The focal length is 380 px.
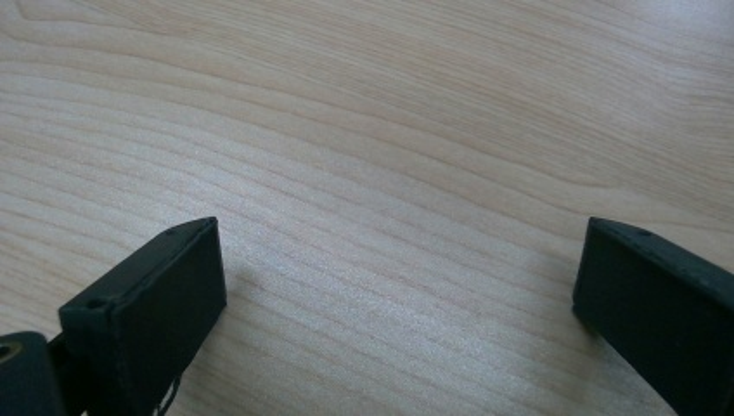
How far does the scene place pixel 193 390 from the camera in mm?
88

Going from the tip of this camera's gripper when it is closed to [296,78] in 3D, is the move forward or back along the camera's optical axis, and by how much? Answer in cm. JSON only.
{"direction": "forward", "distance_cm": 2.0}

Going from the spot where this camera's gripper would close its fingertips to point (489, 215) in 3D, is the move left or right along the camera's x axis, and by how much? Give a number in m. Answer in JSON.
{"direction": "right", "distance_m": 0.026}

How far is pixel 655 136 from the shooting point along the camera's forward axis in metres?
0.12

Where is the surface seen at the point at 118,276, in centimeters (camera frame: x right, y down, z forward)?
(-4.0, 1.1, 6.0)

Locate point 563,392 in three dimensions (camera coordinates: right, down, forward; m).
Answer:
(0.046, 0.043, 0.088)

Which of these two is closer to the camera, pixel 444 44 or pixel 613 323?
pixel 613 323

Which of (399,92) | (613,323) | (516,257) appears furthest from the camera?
(399,92)

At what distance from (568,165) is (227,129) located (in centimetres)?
10.9

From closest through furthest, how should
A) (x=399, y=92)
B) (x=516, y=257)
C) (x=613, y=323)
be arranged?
1. (x=613, y=323)
2. (x=516, y=257)
3. (x=399, y=92)

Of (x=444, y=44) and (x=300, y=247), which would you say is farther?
(x=444, y=44)

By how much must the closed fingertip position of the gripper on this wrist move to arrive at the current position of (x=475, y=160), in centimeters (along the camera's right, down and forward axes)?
(2.5, -2.1, 0.4)

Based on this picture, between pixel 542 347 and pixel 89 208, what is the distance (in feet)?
0.43

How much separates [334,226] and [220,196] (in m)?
0.04

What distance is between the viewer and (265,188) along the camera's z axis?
112mm

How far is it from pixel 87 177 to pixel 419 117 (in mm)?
105

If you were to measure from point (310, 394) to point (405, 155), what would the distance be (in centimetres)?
7.2

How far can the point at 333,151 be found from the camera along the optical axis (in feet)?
0.39

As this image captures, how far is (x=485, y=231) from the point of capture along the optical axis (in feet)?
0.35

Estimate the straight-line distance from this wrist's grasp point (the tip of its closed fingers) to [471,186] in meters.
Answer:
0.03

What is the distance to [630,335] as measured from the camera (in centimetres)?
7.1

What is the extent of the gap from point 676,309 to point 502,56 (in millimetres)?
105

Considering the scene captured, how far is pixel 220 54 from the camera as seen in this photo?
0.452ft

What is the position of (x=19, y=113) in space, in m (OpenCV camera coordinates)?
(-0.116, -0.031, 0.125)

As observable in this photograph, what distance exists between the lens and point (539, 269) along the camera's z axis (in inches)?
3.97

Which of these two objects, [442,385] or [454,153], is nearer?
[442,385]

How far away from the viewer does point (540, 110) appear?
4.96 inches
